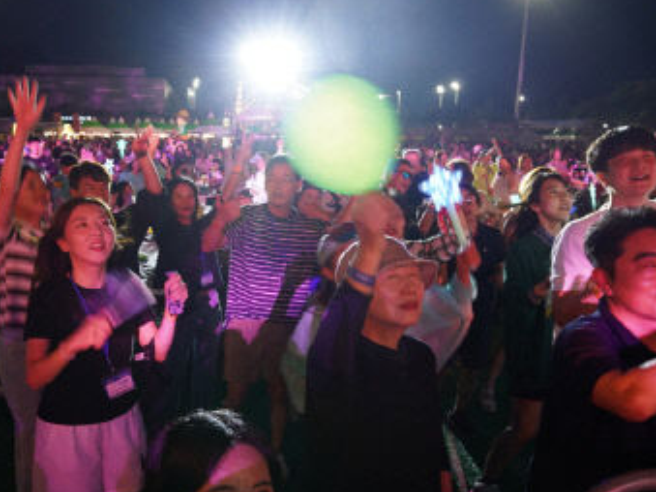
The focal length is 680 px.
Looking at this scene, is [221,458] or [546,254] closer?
[221,458]

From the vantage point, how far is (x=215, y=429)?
6.77 ft

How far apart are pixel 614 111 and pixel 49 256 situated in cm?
7021

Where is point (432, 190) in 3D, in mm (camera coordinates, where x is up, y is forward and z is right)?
(286, 3676, 533)

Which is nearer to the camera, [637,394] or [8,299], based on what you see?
[637,394]

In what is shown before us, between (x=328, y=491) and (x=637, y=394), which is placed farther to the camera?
(x=328, y=491)

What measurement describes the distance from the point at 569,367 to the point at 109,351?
72.6 inches

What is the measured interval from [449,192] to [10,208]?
2514mm

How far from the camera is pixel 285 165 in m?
4.90

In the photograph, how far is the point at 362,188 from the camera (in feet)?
16.5

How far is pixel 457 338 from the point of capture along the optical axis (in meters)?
3.55

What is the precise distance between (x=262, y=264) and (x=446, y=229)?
5.02 ft

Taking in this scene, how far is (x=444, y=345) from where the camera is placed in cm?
341

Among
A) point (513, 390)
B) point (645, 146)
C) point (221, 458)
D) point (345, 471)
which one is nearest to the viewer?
point (221, 458)

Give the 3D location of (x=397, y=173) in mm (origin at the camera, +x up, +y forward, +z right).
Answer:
(1076, 10423, 1002)

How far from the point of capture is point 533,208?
521 centimetres

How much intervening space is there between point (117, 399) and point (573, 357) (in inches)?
72.5

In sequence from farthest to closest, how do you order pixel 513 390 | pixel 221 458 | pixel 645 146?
1. pixel 513 390
2. pixel 645 146
3. pixel 221 458

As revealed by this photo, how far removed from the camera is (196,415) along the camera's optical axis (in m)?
2.14

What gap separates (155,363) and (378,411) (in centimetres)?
123

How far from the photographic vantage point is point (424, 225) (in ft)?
22.9

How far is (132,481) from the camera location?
2.90 meters

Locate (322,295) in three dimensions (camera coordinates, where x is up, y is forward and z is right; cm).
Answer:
(-28, 382, -4)
